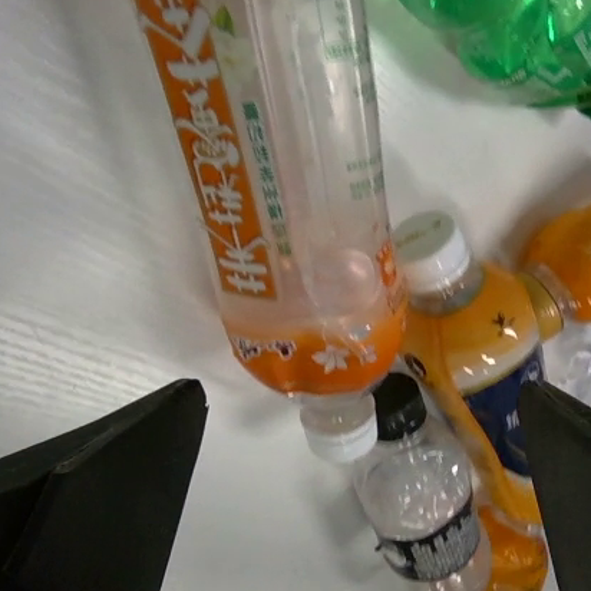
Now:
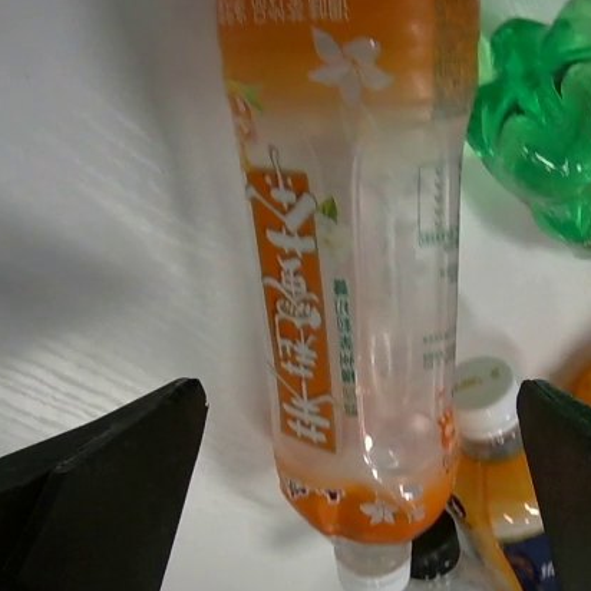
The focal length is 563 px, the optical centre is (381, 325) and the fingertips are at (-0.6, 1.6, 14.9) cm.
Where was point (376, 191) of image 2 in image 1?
out of view
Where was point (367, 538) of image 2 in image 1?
[324, 389]
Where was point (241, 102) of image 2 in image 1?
out of view
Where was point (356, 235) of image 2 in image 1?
[256, 47]
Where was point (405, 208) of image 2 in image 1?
[305, 16]
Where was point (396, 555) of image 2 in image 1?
[359, 412]
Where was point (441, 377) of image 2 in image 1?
[372, 210]
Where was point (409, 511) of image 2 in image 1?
[360, 353]
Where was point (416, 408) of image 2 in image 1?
[351, 242]
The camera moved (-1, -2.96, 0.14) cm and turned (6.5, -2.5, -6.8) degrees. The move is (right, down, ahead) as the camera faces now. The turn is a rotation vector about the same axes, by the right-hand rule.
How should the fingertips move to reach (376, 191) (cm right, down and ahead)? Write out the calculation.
Match in image 1: out of view, so can't triangulate
Estimated depth ≈ 13.0 cm
Right of the camera = (x - centre x) × depth / focal length = (376 - 381) × 13.0 / 563 = -0.1 cm
Down from the camera = (y - centre y) × depth / focal length = (191 - 325) × 13.0 / 563 = -3.1 cm
From the fingertips = (right, down, depth) - fingertips = (-0.1, -3.1, 13.0) - (-0.6, 1.6, 14.9) = (0.5, -4.7, -1.9) cm
Between the fingers? no
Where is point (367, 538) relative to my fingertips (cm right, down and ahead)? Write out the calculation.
Match in image 1: (324, 389)
Lens distortion: small
Without the rotation = (324, 389) rotated by (-6.5, 2.5, 6.8) degrees = (337, 448)
Disparity in y = 448 - 538 = -90 px
Pixels from centre = 448 - 325 = 123 px
Depth = (focal length × move down - pixels from centre × move ahead) / disparity = (563 × (-2.96) - 123 × 0.14) / (-90) = (-1666.48 - 17.22) / (-90) = -1683.7 / (-90) = 18.7 cm
Right of the camera = (x - centre x) × depth / focal length = (367 - 381) × 18.7 / 563 = -0.5 cm
Down from the camera = (y - centre y) × depth / focal length = (538 - 325) × 18.7 / 563 = 7.1 cm
From the fingertips = (right, down, depth) - fingertips = (-0.5, 7.1, 18.7) - (-0.6, 1.6, 14.9) = (0.1, 5.5, 3.8) cm
Between the fingers? no
